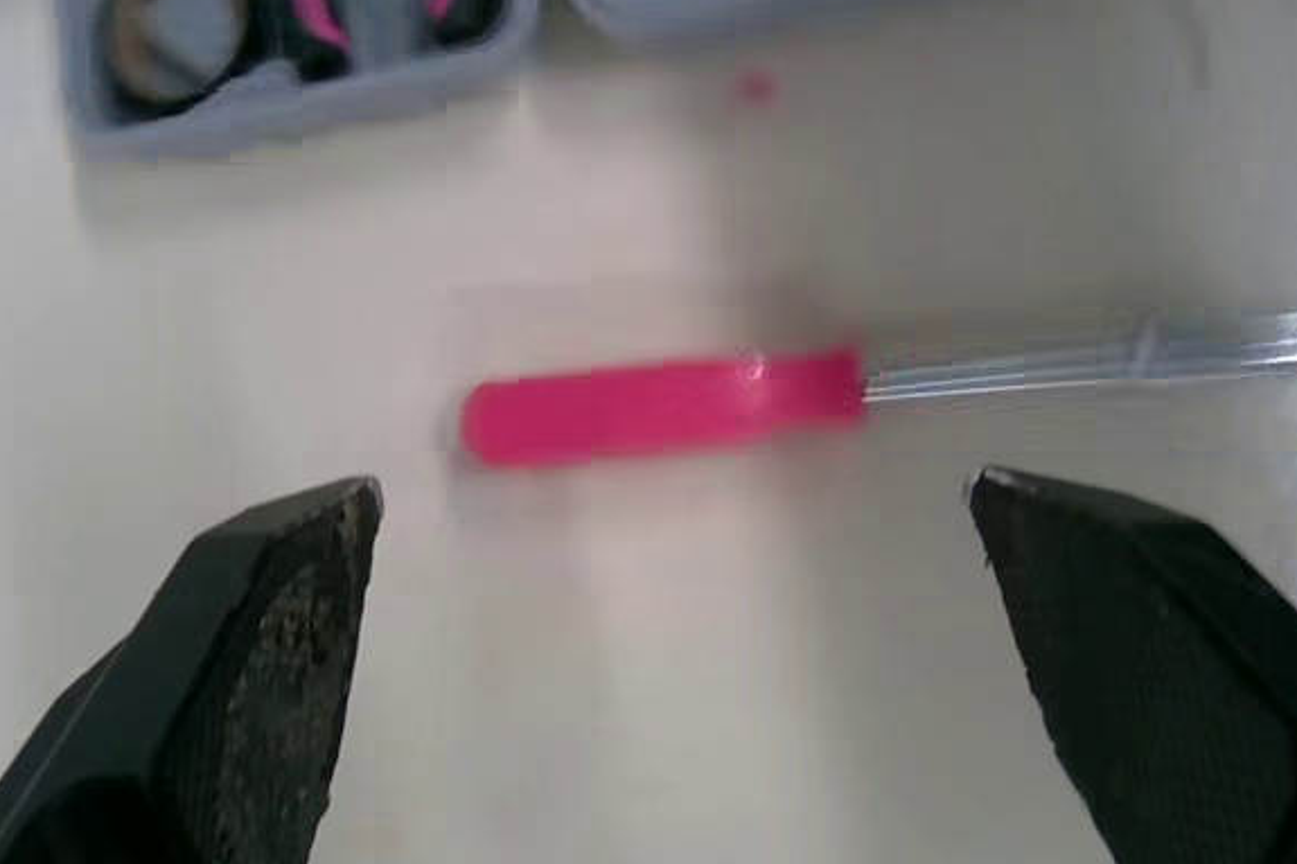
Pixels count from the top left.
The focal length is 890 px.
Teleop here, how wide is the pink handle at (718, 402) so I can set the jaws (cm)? I'd put it at 1.9 centimetres.
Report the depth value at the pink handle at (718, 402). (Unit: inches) 7.4 inches from the camera.
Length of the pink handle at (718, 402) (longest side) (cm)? Somewhere around 8.6 centimetres.
